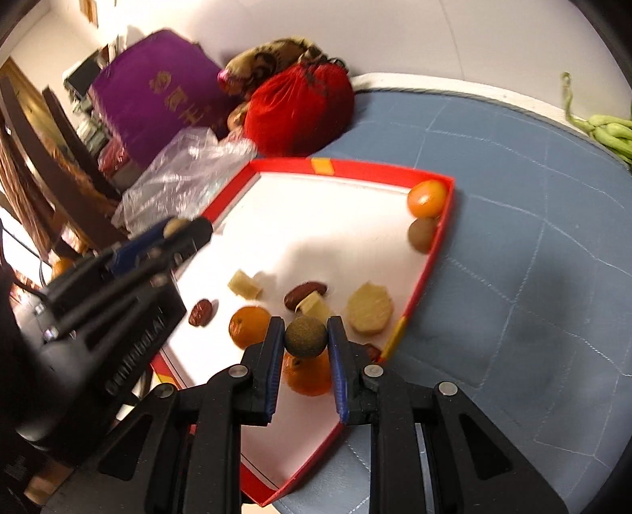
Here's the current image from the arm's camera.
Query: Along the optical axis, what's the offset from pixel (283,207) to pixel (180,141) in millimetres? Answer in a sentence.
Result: The gap is 99 mm.
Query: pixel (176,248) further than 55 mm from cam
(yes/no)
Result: yes
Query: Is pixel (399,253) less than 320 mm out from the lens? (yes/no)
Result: yes
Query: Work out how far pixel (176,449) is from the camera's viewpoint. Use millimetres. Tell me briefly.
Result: 47 mm, roughly.
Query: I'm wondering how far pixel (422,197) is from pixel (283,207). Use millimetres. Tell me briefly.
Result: Somewhere around 152 mm.
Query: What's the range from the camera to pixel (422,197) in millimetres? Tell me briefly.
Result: Maybe 164 mm.
